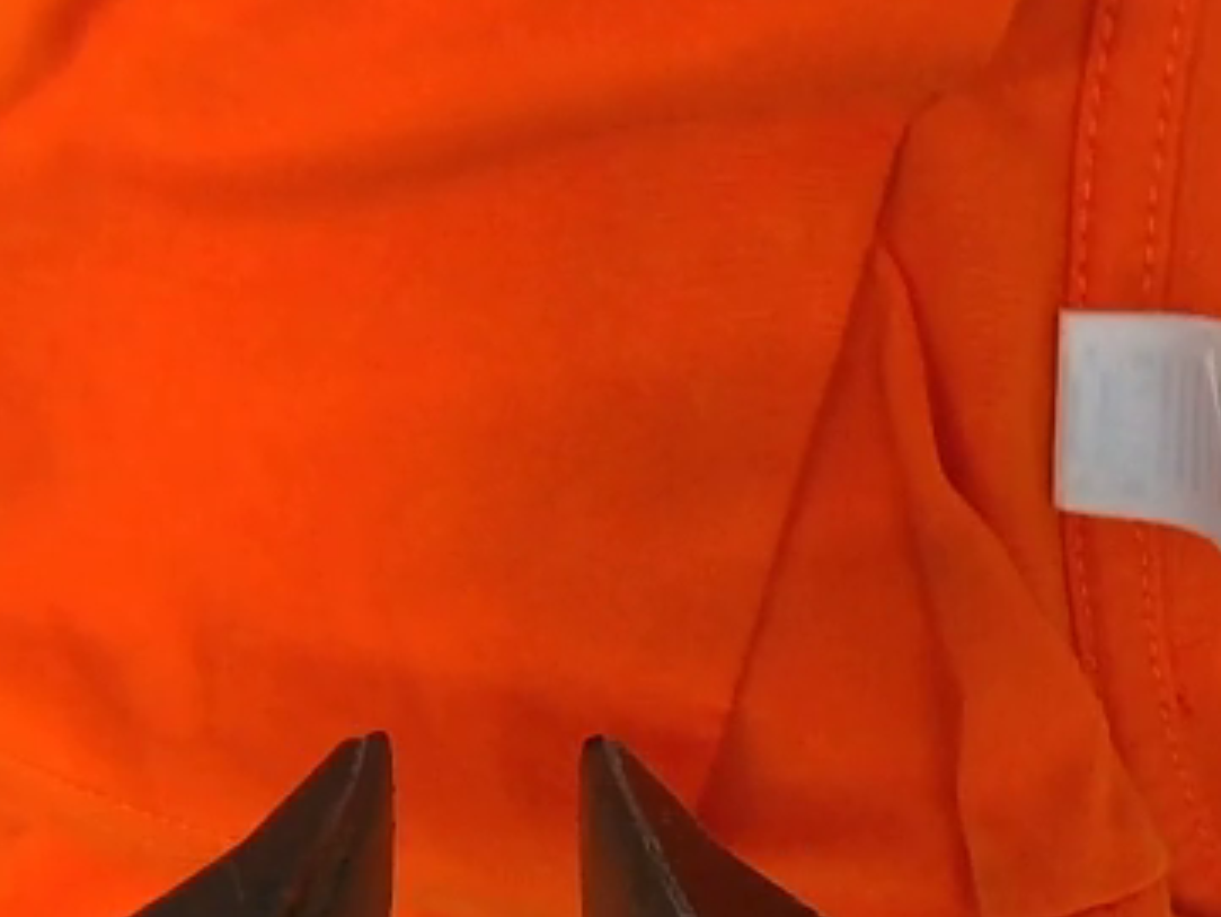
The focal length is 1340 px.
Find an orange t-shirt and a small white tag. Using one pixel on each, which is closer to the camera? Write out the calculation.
Orange t-shirt: pixel (86, 302), depth ~ 19.6 cm
Small white tag: pixel (1161, 441), depth ~ 17.0 cm
Compare the depths: 17.0 < 19.6
Closer to the camera: small white tag
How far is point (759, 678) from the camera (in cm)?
19.3
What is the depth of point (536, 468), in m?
0.188
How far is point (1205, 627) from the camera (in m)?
0.176
